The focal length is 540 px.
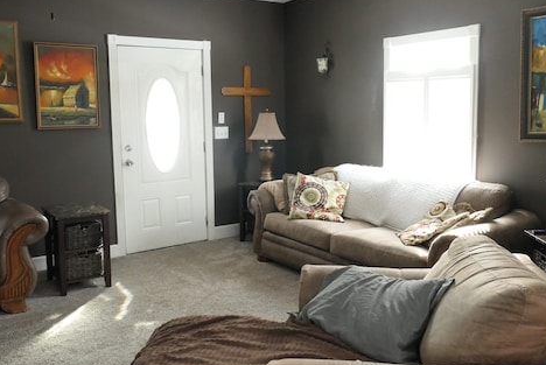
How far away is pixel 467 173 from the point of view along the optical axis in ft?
14.1

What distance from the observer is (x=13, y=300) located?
370cm

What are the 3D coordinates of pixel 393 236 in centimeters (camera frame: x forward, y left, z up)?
(401, -89, -39)

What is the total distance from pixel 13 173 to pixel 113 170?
0.86 metres

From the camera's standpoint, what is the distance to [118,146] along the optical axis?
4977 mm

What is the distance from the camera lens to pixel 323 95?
18.2 ft

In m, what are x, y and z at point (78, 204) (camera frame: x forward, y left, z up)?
(4.54, 1.65, -0.19)

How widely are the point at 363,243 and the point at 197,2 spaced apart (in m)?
3.02

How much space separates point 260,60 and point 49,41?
7.32 feet

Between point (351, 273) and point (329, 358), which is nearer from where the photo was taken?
point (329, 358)

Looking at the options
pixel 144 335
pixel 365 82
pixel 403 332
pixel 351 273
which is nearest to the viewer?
pixel 403 332

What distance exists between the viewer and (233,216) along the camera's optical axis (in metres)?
5.85

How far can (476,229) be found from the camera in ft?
11.3

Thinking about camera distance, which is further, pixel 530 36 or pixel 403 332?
pixel 530 36

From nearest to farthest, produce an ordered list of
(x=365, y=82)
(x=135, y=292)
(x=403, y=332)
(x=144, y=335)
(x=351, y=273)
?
(x=403, y=332)
(x=351, y=273)
(x=144, y=335)
(x=135, y=292)
(x=365, y=82)

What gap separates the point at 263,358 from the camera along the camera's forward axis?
1.88 metres

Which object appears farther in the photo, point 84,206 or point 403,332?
point 84,206

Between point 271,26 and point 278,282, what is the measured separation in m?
2.97

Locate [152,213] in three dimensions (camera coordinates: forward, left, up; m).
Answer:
(5.29, 1.19, -0.31)

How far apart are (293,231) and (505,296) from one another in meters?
2.96

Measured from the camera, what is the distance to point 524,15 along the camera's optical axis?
3744 mm

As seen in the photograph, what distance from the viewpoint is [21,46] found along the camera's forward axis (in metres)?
4.41

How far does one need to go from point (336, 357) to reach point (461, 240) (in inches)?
31.2
